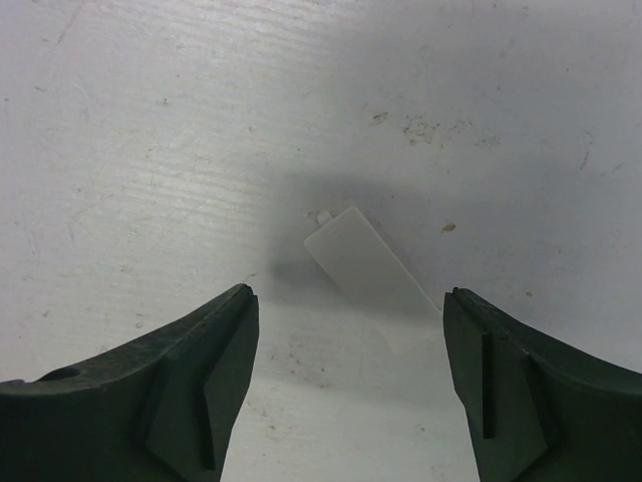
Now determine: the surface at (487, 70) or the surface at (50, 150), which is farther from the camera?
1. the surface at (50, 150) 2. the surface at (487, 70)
1.
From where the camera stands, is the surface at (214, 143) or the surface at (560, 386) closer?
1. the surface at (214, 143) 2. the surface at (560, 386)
2.
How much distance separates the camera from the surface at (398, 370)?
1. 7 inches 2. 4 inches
1.
